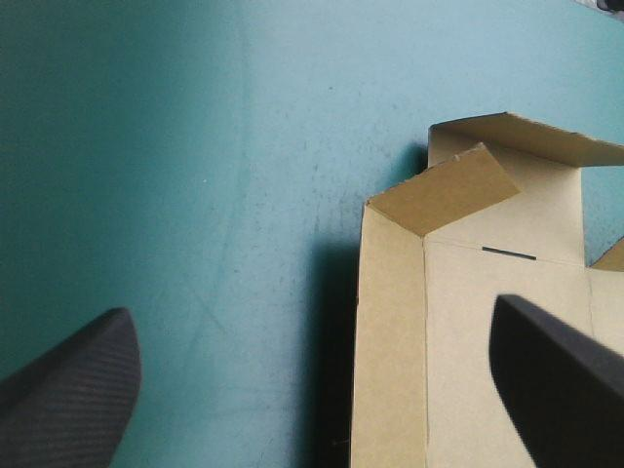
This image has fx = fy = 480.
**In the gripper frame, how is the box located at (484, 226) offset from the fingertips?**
right 16.3 centimetres; down 10.1 centimetres; forward 30.9 centimetres

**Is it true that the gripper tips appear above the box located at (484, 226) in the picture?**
no

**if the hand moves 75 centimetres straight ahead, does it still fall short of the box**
no

